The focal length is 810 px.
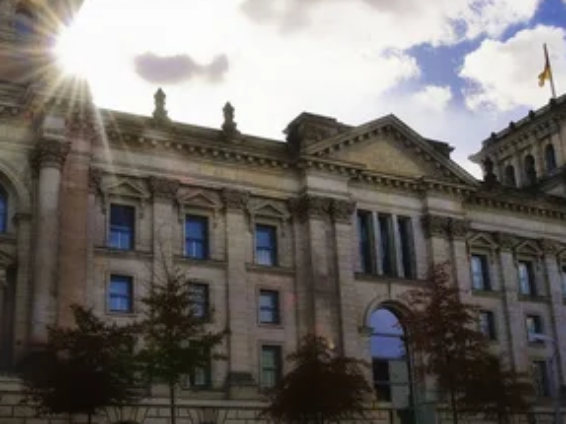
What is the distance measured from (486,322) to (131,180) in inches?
924

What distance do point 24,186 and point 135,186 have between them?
560cm

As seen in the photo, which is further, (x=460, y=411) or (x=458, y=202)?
(x=458, y=202)

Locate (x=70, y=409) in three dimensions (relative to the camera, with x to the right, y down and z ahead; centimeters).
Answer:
(-778, 721, 2916)

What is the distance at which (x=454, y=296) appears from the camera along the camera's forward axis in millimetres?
38354

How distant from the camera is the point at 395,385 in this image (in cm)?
4456

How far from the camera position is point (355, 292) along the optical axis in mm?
44536

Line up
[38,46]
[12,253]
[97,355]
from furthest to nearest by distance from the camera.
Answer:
1. [38,46]
2. [12,253]
3. [97,355]

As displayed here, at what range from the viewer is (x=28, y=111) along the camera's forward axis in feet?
125

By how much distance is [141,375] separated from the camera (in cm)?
3280

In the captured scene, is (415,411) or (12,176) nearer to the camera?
(12,176)

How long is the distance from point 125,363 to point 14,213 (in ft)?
36.0

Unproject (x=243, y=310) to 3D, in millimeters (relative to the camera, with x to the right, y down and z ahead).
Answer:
(-1997, 4979, 40663)

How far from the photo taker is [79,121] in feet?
127

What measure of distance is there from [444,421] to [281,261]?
483 inches

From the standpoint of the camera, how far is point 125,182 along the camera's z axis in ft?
132

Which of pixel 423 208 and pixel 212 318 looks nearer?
pixel 212 318

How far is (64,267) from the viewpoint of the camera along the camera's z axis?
1408 inches

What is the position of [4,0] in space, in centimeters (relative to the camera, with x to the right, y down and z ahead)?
(-1475, -1117, 4283)

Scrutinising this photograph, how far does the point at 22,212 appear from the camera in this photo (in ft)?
121

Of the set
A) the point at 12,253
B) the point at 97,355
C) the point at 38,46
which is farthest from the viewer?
the point at 38,46

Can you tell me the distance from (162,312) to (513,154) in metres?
43.4

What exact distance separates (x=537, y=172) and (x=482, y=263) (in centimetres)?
1546
